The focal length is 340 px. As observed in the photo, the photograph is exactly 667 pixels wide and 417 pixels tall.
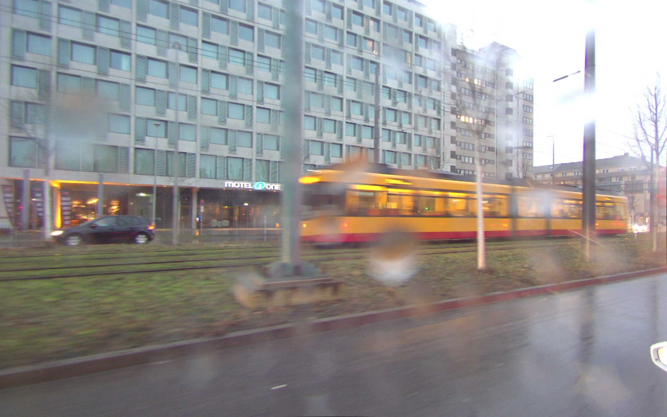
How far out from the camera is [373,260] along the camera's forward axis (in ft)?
31.7

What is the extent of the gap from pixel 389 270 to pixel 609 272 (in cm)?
525

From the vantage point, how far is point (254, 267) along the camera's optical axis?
26.9ft

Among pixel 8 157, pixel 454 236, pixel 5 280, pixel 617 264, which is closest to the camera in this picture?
pixel 5 280

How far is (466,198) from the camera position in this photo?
8240 millimetres

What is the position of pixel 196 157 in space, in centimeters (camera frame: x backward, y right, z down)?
(-3462, -1408, -516)

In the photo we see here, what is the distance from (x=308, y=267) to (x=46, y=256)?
7542 mm

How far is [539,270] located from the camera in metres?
8.09

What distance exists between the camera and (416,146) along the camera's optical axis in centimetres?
4968

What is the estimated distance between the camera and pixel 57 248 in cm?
1200

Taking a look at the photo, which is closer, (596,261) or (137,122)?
(596,261)

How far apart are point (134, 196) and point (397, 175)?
2946 cm

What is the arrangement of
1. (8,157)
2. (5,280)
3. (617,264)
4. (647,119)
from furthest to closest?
(8,157) → (647,119) → (617,264) → (5,280)

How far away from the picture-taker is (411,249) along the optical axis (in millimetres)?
12636

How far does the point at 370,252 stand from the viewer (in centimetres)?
1128

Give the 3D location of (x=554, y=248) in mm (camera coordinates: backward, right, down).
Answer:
(-13331, 8529, 1408)

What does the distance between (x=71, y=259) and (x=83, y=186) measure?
28259mm

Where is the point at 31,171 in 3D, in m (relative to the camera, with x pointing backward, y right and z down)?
(-28.16, -25.07, -3.12)

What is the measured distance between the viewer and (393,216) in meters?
14.7

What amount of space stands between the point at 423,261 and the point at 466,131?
12.0 feet

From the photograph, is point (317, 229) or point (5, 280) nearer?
point (5, 280)

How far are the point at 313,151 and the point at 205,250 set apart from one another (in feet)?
103

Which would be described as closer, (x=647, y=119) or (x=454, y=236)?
(x=647, y=119)
